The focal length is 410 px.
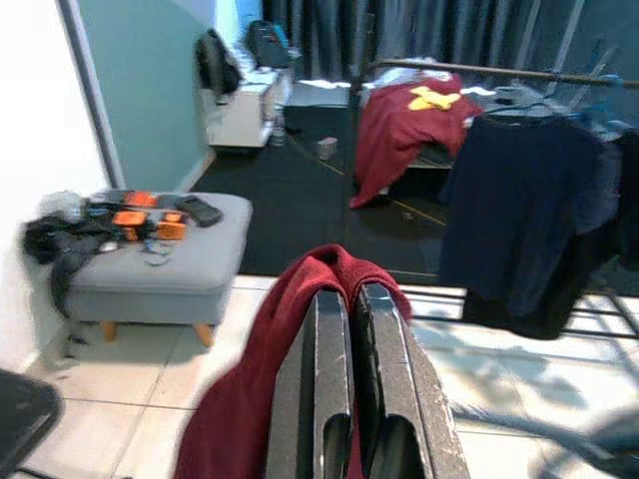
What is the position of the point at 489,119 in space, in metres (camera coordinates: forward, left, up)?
(1.024, -0.426, 0.301)

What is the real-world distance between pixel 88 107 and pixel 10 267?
21.11 inches

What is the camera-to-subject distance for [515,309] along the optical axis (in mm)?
1102

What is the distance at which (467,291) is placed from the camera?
1.190 meters

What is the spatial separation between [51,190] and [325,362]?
1.286 m

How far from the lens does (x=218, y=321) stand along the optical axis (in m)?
1.129

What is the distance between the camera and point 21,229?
1017 millimetres

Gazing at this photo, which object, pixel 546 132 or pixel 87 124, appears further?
pixel 87 124

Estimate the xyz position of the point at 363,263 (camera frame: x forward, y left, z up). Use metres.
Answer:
(0.105, -0.011, -0.007)

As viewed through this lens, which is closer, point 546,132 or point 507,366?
point 546,132

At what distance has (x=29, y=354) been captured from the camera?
1.057m

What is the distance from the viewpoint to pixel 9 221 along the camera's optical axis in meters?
0.986

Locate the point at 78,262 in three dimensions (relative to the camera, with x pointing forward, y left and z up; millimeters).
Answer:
(1009, 611, -64)

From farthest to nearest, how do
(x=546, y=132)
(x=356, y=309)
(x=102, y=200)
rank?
(x=102, y=200) > (x=546, y=132) > (x=356, y=309)

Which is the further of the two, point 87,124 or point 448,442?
point 87,124

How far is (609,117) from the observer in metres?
0.930

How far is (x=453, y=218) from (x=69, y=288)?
100.4 centimetres

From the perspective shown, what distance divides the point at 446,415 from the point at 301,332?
3.2 centimetres

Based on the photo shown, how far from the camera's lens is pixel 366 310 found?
86 millimetres

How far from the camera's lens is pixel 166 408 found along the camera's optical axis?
1049 mm

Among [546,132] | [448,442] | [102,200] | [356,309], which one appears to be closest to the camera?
[448,442]

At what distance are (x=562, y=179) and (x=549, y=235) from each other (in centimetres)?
14.2

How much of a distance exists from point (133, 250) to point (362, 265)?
3.605 ft
